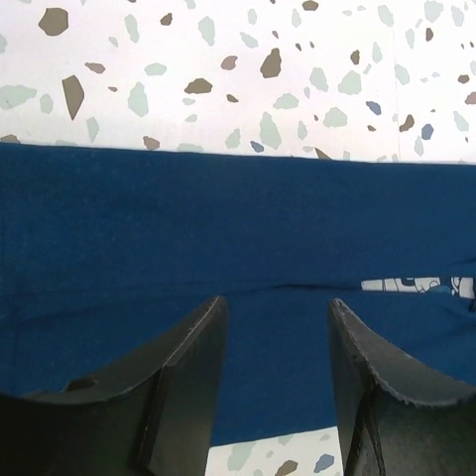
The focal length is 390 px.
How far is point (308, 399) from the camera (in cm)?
29.5
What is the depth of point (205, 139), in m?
0.27
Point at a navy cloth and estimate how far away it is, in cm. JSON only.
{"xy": [99, 245], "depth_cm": 23.9}
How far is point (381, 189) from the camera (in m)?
0.32
